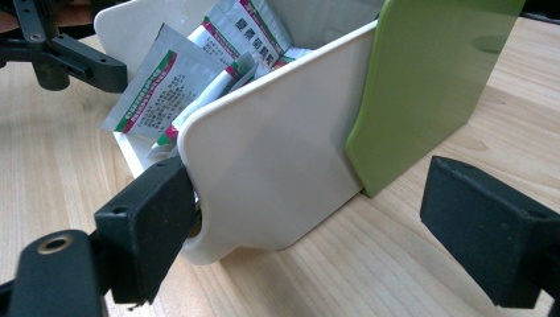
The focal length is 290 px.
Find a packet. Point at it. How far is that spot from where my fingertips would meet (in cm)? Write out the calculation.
Where the fingertips would meet: pixel (302, 175), depth ≈ 11.2 cm
Packet: pixel (180, 69), depth ≈ 16.9 cm
Forward = object depth - fingertip depth = 16.9 - 11.2 = 5.7 cm
Right of the fingertips ≈ -6.8 cm
Down from the fingertips ≈ -5.9 cm
Total distance = √(forward² + right² + down²) = √(5.7² + (-6.8)² + (-5.9)²) = 10.7 cm
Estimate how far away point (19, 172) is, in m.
0.245
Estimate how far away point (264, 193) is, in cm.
11.2
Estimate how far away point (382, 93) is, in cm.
12.4
